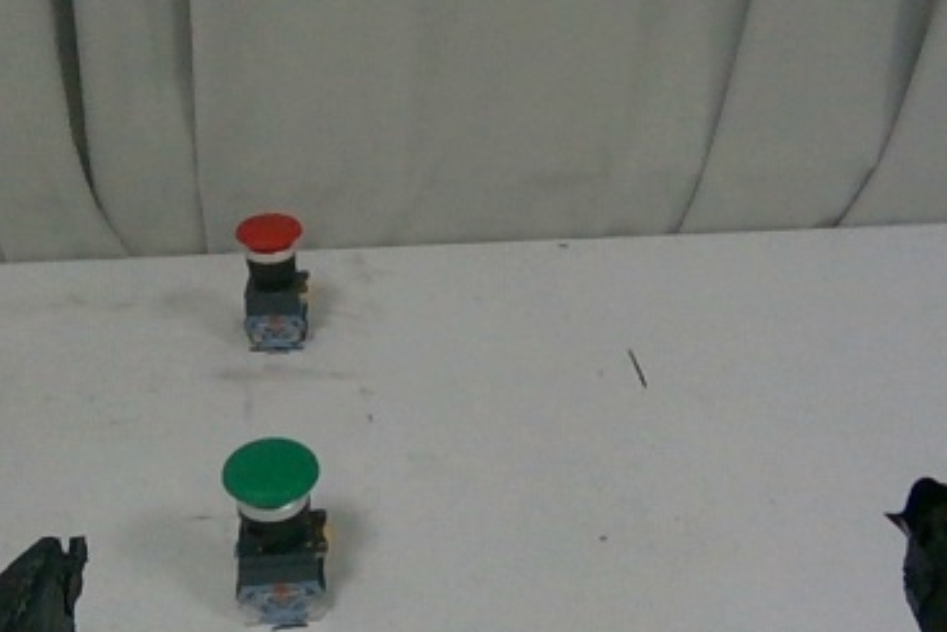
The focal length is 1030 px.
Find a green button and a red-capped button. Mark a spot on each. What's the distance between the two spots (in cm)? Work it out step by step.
Green button: pixel (273, 474), depth ≈ 39.5 cm
Red-capped button: pixel (268, 235), depth ≈ 57.6 cm
Difference in the image plane ≈ 10.8 cm
Depth difference = 57.6 - 39.5 = 18.1 cm
Straight-line distance = √(difference in the image plane² + depth difference²) = √(10.8² + 18.1²) = 21.1 cm
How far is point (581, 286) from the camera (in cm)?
66.3
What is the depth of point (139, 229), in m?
0.70
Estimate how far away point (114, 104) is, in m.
0.63
